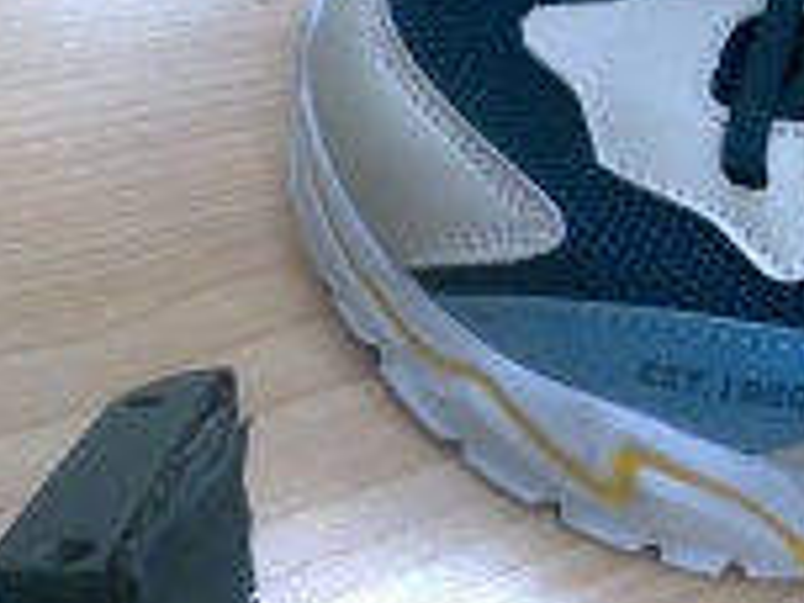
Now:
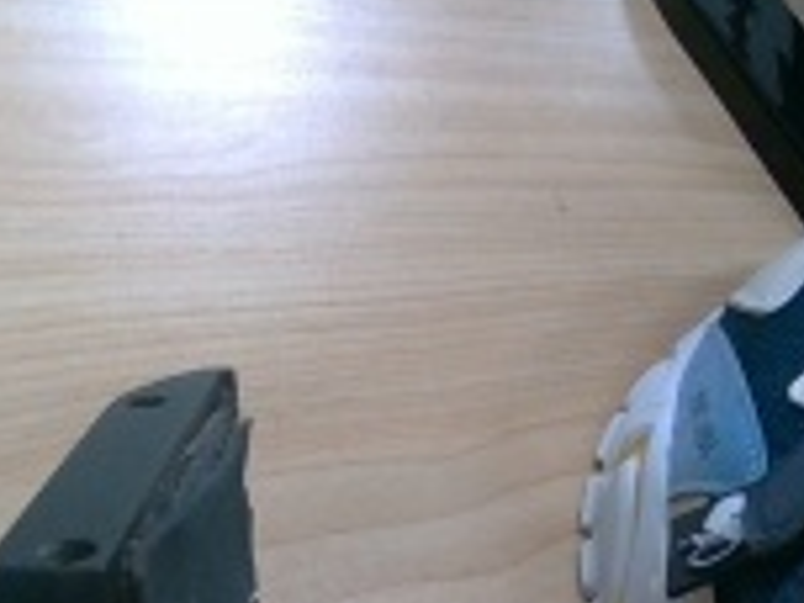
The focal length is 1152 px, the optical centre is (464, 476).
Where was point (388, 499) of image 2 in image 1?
[11, 400]
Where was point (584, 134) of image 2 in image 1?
out of view
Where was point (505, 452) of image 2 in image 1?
[171, 321]
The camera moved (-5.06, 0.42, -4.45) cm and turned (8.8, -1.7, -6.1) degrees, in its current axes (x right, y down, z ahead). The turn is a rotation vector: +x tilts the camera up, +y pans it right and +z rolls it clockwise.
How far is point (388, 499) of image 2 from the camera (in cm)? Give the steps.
Match in image 1: (11, 400)
Lens distortion: small
Without the rotation = (11, 400) rotated by (-8.8, 1.7, 6.1) degrees = (52, 531)
Parallax in x = 52 - 388 = -336 px
Pixels from centre = 52 - 464 = -412 px
Depth = (focal length * move right - pixels from centre * move ahead) / parallax = (1152 * (-5.06) - (-412) * (-4.45)) / (-336) = (-5829.12 - 1833.4) / (-336) = -7662.52 / (-336) = 22.8 cm
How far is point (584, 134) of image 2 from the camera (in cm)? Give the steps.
Match in image 1: out of view, so can't triangulate
Depth ≈ 31.5 cm
